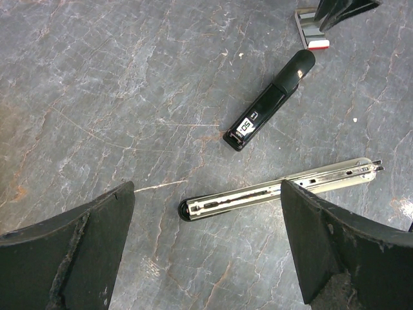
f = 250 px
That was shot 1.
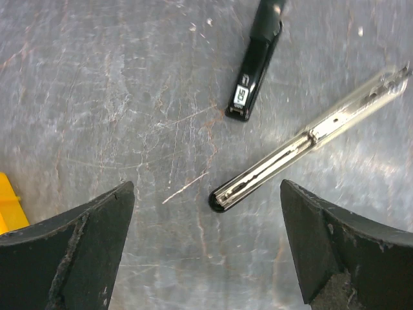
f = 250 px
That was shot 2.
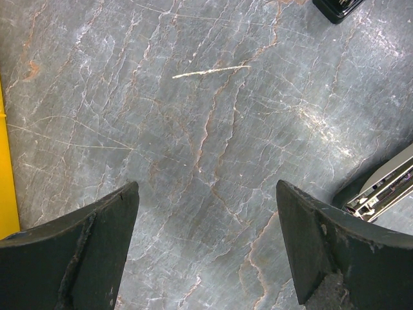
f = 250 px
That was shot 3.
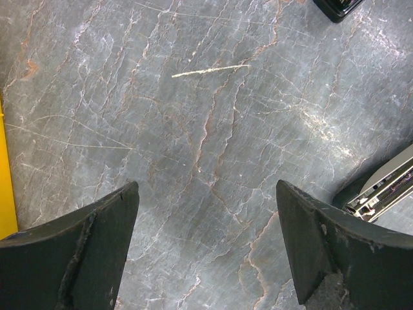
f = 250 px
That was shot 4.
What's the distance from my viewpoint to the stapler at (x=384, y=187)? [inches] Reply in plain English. 7.6 inches, roughly.
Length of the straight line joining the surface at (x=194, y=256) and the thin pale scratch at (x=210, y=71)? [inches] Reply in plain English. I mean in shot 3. It comes to 6.7 inches.
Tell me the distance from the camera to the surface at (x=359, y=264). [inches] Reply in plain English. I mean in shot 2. The camera is 2.8 inches from the surface at (x=359, y=264).
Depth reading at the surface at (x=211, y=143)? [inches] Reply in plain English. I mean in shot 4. 8.9 inches.
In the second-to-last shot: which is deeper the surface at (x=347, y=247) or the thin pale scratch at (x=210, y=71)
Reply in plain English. The thin pale scratch at (x=210, y=71) is farther.
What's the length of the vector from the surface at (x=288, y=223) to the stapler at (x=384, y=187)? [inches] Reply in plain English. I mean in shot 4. Estimated: 4.5 inches.
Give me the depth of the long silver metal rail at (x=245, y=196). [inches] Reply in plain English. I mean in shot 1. I'd say 12.1 inches.
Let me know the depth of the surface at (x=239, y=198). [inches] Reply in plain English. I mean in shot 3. Approximately 9.0 inches.
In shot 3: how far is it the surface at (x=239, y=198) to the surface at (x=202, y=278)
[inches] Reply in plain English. Just about 3.3 inches.
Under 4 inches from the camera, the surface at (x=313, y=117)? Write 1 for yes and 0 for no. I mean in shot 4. 0
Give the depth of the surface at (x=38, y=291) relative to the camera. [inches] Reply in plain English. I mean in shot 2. Somewhere near 2.6 inches.
